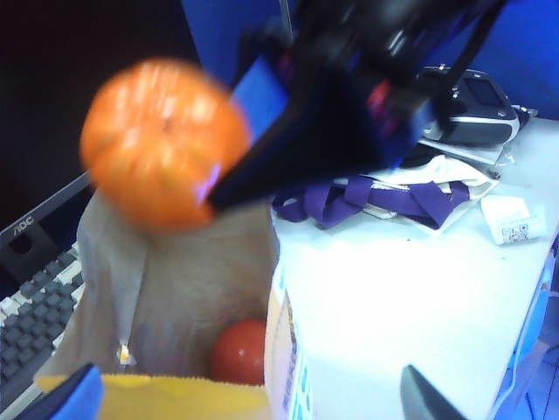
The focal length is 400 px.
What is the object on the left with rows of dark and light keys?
It is a computer keyboard.
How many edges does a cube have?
Twelve edges
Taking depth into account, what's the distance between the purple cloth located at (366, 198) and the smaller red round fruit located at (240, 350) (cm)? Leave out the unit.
28.5
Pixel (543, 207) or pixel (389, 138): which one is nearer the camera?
pixel (389, 138)
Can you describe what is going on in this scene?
A dark gripper is near a blurry orange round object above an open brown paper bag or box with a red round object inside. A keyboard and part of a monitor are on the left, and a white surface with some purple and white fabric is on the right.
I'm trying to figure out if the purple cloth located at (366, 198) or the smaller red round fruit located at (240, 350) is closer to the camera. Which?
smaller red round fruit
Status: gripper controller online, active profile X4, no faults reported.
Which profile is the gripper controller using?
The gripper controller is using profile X4.
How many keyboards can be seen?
There is one keyboard in view.
